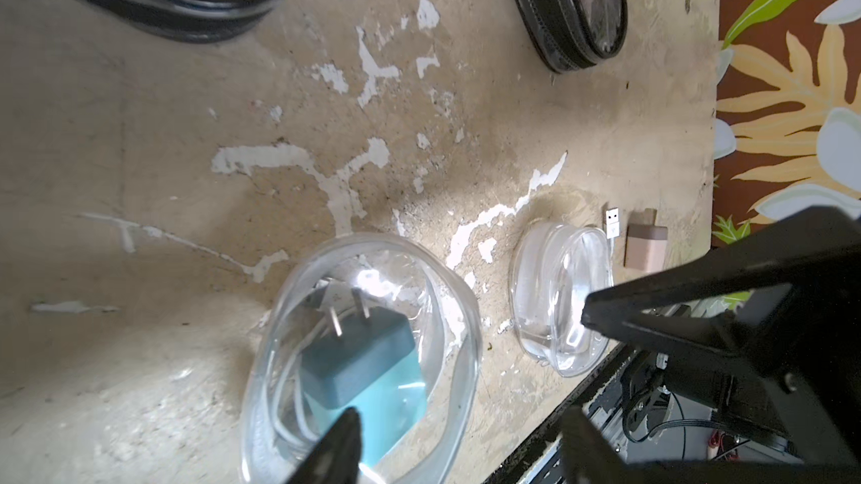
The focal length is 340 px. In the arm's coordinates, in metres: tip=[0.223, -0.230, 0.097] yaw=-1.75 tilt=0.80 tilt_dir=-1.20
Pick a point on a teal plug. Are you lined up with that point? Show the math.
Teal plug: pixel (357, 357)
Spot straight below the gripper: (381, 369)
Error right in the image ~ -0.009 m
Error up in the image ~ 0.006 m
Image right, in the arm's axes = (cos(yaw), sin(yaw)) = (cos(-1.75), sin(-1.75)) = (-0.178, -0.984)
Image up, in the arm's axes = (-sin(yaw), cos(yaw)) = (0.984, -0.178)
Move = error right * image right + error up * image up = -0.009 * (-0.178, -0.984) + 0.006 * (0.984, -0.178) = (0.008, 0.008) m
Target = tip + move = (0.223, -0.230) + (0.008, 0.008) = (0.231, -0.222) m
Length of the move = sqrt(0.008**2 + 0.008**2) = 0.011 m
Lined up (within 0.02 m)? 0.011 < 0.02, so yes
